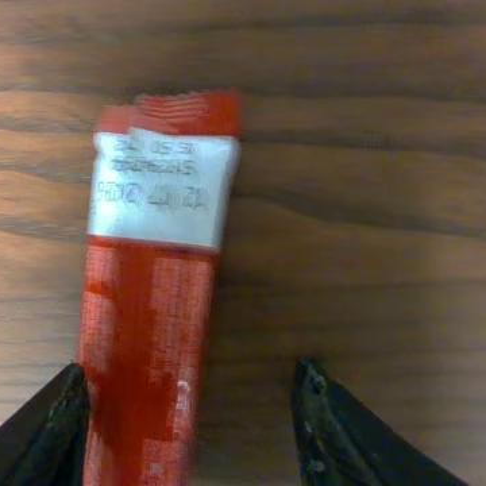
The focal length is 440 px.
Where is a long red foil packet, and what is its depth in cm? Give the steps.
Position in the image: (165, 139)
Opposite edges: (86, 283), (210, 292)
Size in pixels = √((210 − 86)² + (292 − 283)²) = 124 px
Real size ≈ 2.8 cm
Depth = focal length × real size ÷ size in pixels = 440 × 2.8 ÷ 124 = 9.9 cm
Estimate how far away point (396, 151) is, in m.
0.10
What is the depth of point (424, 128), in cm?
9.9
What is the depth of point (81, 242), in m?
0.11
